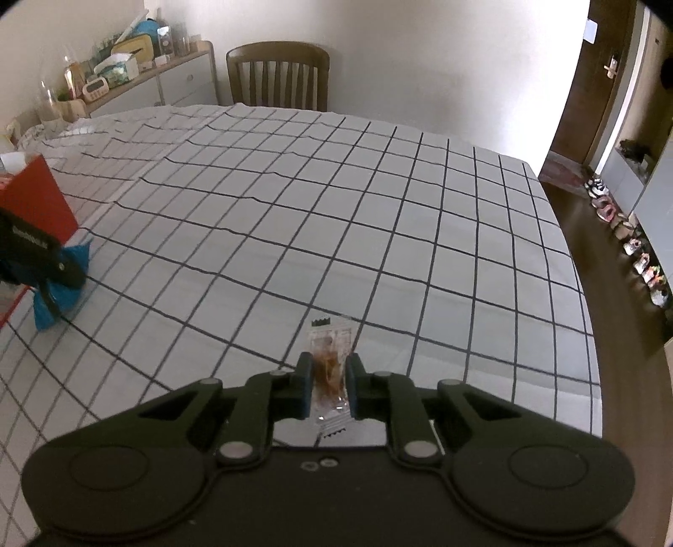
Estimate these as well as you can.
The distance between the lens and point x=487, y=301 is 8.6 inches.
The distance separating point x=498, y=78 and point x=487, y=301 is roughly 36.5 inches.
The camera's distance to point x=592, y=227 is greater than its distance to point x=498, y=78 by 31.0 inches.
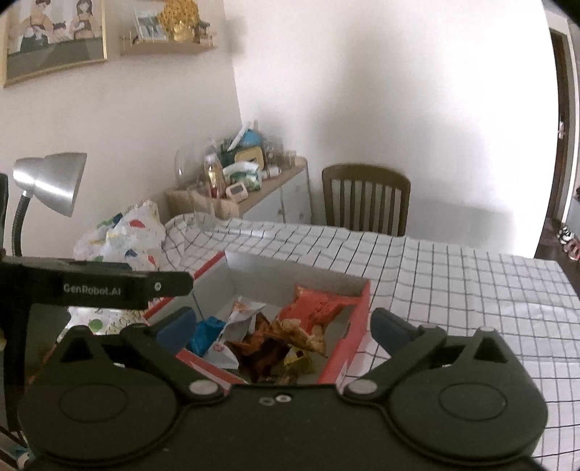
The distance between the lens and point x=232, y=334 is 14.8 inches.
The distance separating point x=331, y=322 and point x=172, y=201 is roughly 32.5 inches.
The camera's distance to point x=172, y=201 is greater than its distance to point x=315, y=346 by 25.6 inches.
